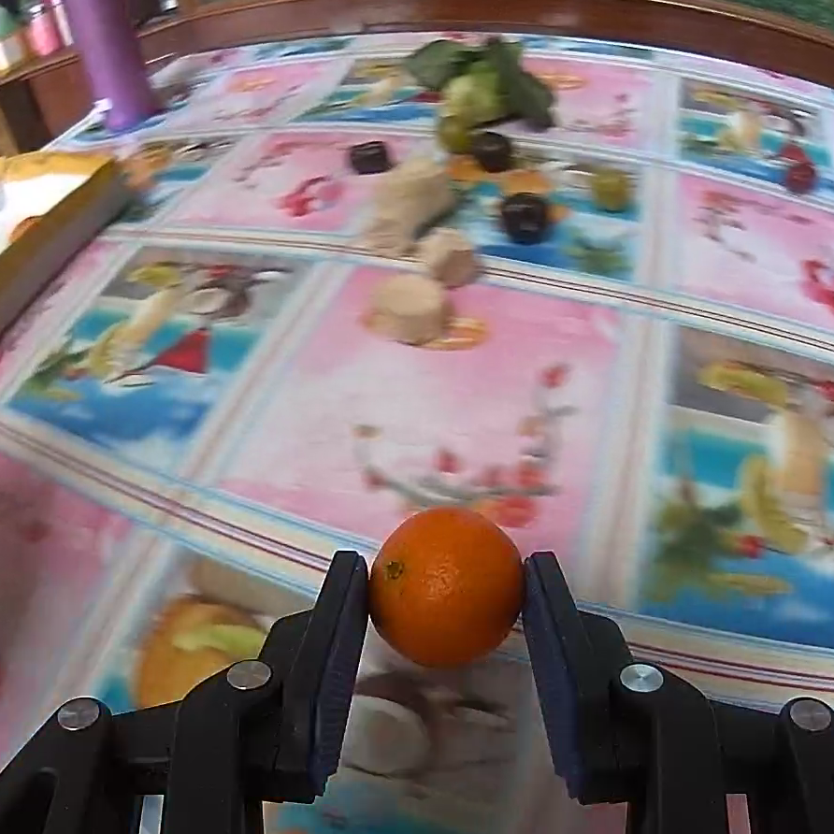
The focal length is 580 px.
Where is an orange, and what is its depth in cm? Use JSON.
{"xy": [450, 577], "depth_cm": 10.8}
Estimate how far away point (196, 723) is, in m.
0.062
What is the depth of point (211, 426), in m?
0.208
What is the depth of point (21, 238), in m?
0.254
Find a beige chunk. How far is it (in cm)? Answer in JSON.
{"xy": [408, 307], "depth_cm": 21.9}
